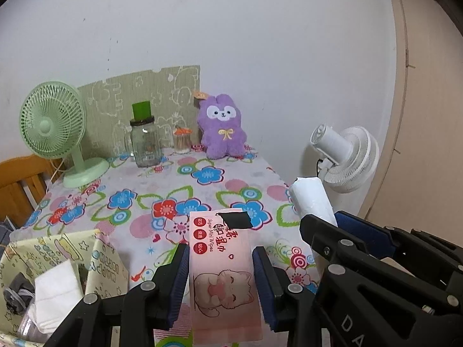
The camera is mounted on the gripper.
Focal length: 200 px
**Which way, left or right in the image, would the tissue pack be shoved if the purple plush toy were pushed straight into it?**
right

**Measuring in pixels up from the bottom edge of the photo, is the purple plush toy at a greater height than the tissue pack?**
yes

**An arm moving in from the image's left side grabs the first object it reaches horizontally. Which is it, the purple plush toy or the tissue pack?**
the purple plush toy

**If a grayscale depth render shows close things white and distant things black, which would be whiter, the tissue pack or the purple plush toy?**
the tissue pack

